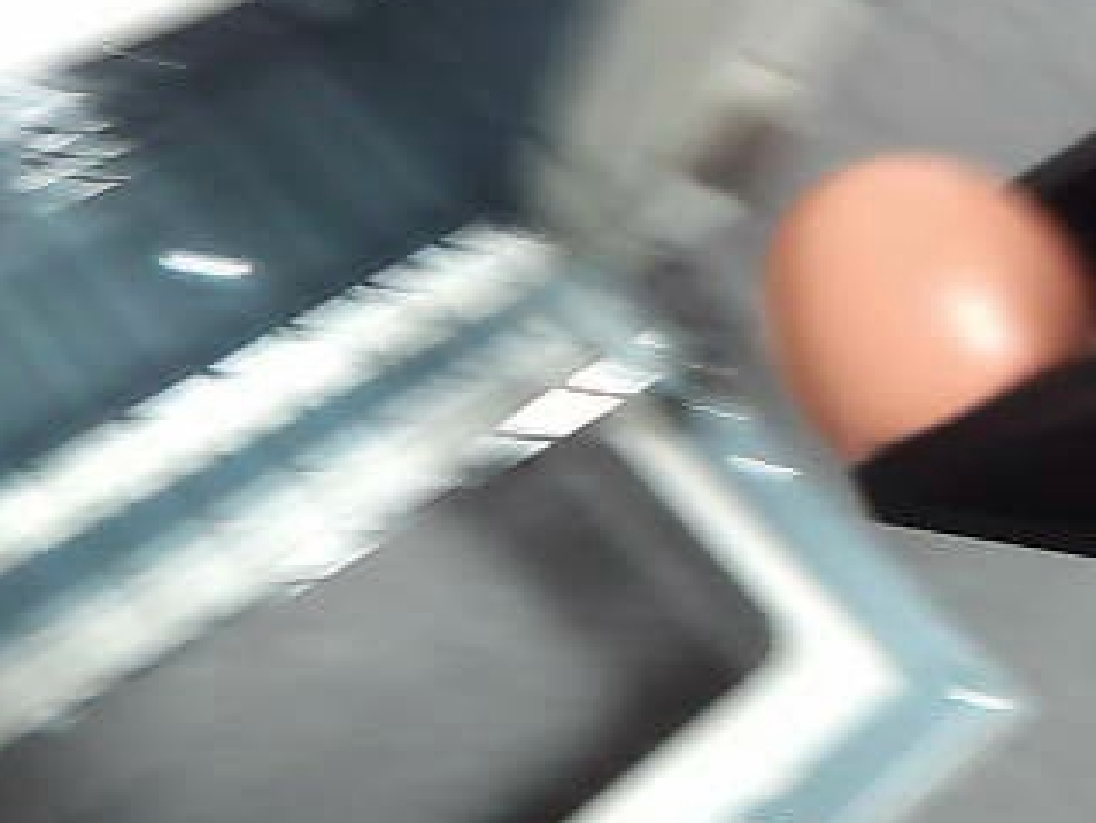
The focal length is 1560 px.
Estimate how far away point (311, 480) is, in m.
0.422
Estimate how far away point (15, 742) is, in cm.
37.3
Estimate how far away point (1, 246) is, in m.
0.413
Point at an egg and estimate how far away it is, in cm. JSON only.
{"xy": [925, 287], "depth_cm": 18.3}
